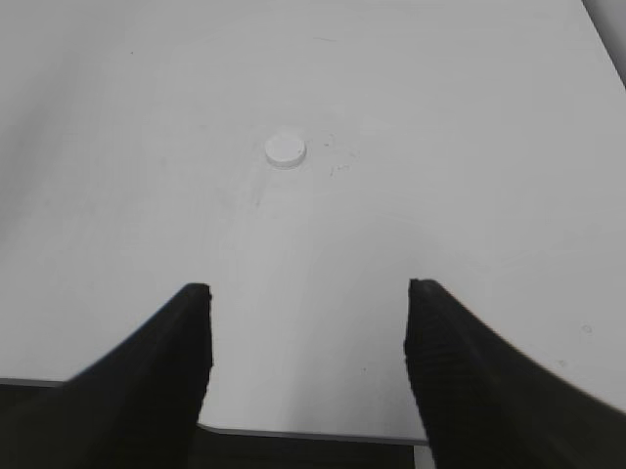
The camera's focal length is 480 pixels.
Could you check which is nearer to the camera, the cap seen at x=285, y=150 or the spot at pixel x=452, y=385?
The spot at pixel x=452, y=385.
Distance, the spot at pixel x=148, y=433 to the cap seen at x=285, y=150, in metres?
0.390 metres.
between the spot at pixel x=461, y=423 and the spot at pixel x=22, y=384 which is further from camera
The spot at pixel x=22, y=384.
